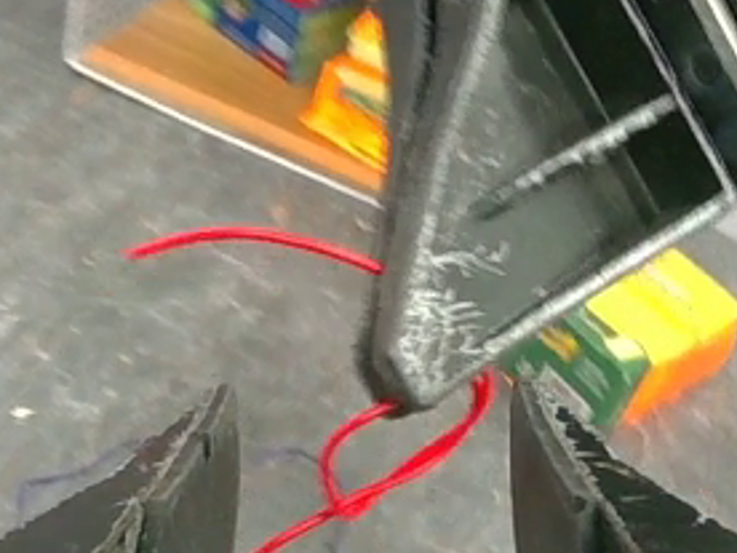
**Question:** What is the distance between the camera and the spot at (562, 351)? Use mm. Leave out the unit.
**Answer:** 585

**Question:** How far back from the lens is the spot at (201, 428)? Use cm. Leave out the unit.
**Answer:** 12.5

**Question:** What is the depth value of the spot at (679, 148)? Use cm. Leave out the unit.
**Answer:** 20.1

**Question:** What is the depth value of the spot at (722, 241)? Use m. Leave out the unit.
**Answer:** 0.800

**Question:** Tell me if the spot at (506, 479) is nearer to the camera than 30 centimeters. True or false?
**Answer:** False

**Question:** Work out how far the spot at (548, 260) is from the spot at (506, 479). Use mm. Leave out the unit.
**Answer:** 396

